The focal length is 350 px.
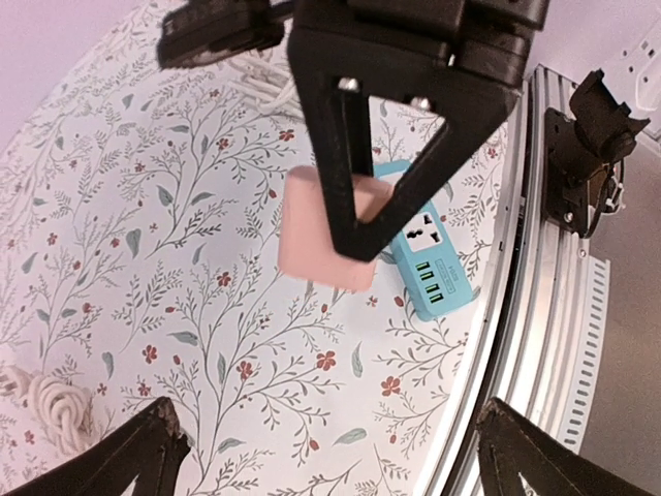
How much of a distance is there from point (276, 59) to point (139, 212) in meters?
0.25

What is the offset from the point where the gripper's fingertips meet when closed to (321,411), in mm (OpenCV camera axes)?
(-5, 96, 193)

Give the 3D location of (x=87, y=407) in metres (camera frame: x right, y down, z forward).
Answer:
(-0.242, 0.166, 0.271)

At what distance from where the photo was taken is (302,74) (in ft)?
0.29

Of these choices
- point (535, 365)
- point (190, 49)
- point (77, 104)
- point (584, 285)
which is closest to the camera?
point (190, 49)

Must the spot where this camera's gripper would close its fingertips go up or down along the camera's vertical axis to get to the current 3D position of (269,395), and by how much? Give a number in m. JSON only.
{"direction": "down", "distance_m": 0.083}

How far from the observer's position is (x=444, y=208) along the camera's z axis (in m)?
0.36

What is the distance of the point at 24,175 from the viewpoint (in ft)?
1.22

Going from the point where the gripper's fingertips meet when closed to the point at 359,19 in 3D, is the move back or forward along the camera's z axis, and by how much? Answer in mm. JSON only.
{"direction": "back", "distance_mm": 17}

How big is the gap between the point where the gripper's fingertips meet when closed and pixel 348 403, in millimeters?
216

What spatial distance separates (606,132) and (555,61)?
0.29m

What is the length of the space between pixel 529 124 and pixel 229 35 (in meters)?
0.46

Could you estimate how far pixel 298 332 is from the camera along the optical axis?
0.31m

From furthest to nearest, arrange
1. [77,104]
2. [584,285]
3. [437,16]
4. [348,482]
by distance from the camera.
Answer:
1. [77,104]
2. [584,285]
3. [348,482]
4. [437,16]

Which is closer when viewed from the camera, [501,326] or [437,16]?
[437,16]

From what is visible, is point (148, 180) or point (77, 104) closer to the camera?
point (148, 180)

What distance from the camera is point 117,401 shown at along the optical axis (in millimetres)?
277

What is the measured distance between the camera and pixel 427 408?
0.942 feet

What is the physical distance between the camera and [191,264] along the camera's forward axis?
1.089 ft

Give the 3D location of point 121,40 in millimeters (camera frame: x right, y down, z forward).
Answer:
(-361, -354, 475)

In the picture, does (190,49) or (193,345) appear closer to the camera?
(190,49)

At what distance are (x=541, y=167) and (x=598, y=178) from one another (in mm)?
89

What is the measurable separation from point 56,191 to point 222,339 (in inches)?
11.93

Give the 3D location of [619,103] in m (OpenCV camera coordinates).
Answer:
(0.290, -0.138, 0.248)

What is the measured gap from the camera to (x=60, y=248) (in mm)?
333

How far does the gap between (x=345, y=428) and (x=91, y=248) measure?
32.5 centimetres

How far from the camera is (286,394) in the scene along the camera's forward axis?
29.0cm
